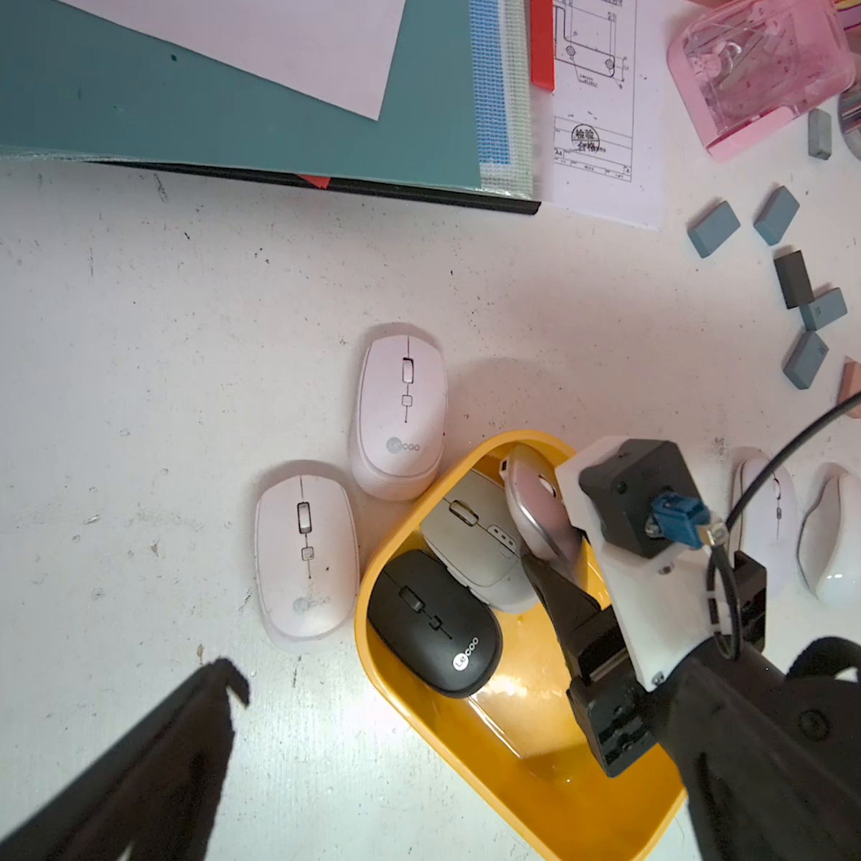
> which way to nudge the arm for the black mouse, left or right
Left.
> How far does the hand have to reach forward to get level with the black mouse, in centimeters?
15.1 centimeters.
